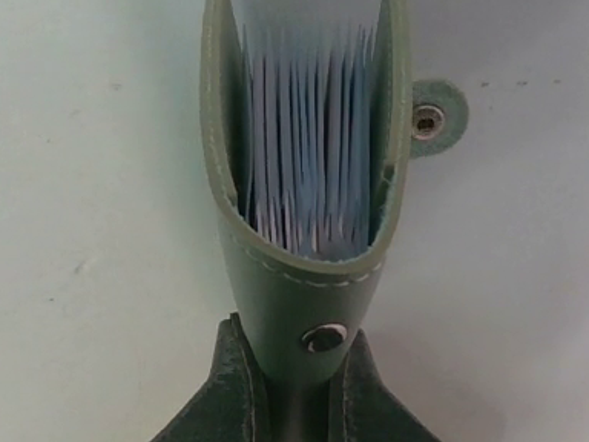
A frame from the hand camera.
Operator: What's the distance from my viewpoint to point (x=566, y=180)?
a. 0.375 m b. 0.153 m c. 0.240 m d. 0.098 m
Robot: c
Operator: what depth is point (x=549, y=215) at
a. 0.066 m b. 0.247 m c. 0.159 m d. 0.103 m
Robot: b
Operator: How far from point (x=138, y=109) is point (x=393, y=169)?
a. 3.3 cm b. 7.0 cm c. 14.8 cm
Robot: b
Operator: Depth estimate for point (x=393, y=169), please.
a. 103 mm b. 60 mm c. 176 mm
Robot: a
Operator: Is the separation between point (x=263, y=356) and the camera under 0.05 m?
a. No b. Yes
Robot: a
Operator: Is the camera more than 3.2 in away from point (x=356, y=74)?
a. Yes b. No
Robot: a
